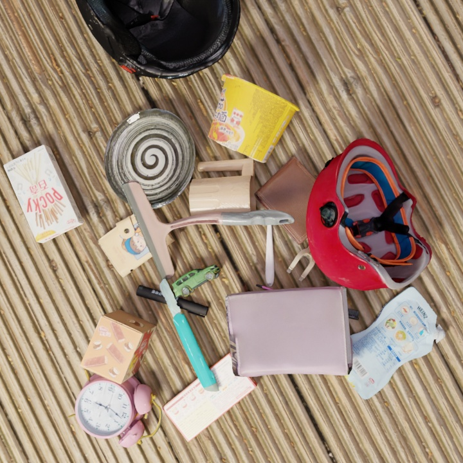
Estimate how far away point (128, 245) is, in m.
1.044
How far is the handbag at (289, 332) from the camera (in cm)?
98.4
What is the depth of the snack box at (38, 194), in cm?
105.4
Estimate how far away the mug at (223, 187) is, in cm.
102.3
